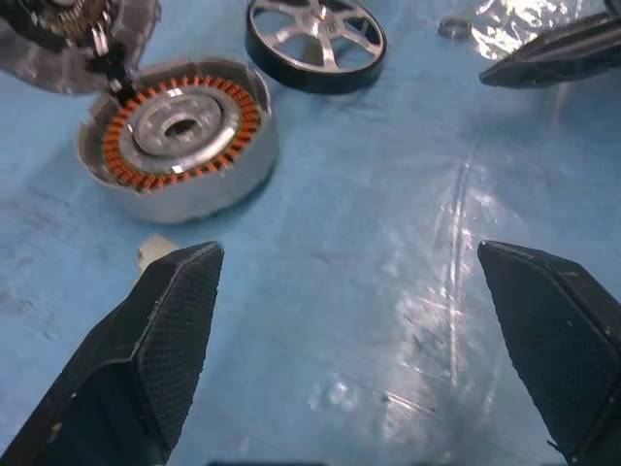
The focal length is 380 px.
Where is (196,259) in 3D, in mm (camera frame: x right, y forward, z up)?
(-25, 86, -6)

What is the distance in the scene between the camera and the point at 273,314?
167 millimetres

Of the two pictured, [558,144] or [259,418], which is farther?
[558,144]

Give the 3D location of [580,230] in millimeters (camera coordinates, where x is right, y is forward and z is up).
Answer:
(125, 176, 1)

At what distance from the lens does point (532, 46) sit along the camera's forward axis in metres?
0.177

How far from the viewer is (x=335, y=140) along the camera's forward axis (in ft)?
0.716

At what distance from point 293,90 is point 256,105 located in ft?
0.203

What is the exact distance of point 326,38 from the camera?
22.5cm

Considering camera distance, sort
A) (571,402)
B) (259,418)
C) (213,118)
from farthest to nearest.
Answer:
(213,118)
(259,418)
(571,402)

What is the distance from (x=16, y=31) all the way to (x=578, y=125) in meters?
0.266

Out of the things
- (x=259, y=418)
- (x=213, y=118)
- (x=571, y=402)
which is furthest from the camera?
(x=213, y=118)

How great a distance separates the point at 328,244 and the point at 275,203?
3.7cm

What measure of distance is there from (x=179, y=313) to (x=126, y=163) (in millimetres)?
127

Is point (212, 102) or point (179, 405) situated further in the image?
point (212, 102)

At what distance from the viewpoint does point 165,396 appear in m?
0.067

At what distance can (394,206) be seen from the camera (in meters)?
0.191

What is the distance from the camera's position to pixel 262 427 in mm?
145

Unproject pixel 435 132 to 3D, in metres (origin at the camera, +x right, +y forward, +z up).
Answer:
(0.070, 0.215, 0.056)

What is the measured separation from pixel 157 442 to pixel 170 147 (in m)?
0.137

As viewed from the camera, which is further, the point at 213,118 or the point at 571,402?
the point at 213,118

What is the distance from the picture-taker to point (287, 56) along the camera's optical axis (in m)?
0.214

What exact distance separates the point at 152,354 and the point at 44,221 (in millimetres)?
183

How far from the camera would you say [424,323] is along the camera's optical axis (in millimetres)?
159
